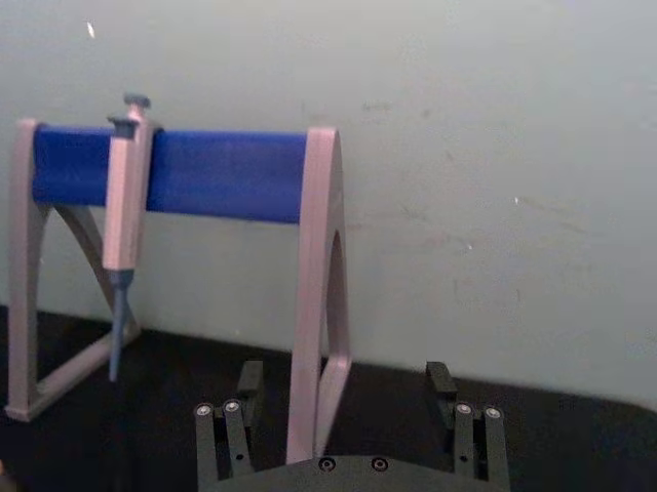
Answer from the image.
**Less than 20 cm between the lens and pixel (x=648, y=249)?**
nope

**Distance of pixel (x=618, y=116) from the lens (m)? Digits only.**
0.342

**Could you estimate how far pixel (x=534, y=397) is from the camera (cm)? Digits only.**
41.7

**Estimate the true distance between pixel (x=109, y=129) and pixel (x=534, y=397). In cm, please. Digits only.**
48.4

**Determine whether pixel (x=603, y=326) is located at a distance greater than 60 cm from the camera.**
nope

